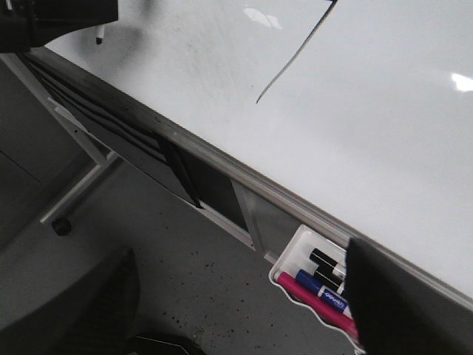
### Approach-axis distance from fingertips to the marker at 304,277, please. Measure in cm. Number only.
25.4

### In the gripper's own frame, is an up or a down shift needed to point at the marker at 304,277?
down

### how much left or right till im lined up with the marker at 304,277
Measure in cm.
8.0 to the right

